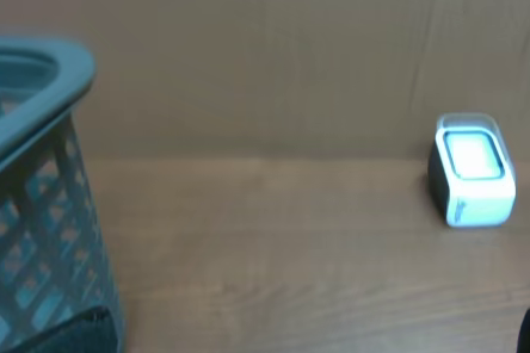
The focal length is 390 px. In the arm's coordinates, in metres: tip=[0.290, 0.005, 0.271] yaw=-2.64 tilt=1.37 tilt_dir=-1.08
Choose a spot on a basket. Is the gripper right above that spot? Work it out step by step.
Basket: at (19, 272)
Going straight down, the gripper lands: below the picture
Error right in the picture ≈ -0.151 m
Error up in the picture ≈ 0.078 m
Picture right, in the arm's axes = (cos(yaw), sin(yaw)) = (cos(-2.64), sin(-2.64)) = (-0.877, -0.481)
Picture up, in the arm's axes = (-sin(yaw), cos(yaw)) = (0.481, -0.877)
Move = error right × picture right + error up × picture up = -0.151 × (-0.877, -0.481) + 0.078 × (0.481, -0.877) = (0.170, 0.004) m
Target = tip + move = (0.290, 0.005) + (0.170, 0.004) = (0.460, 0.009) m
Length of the move = √(0.170² + 0.004²) = 0.170 m
Lined up (within 0.02 m)? 0.170 ≥ 0.02, so no
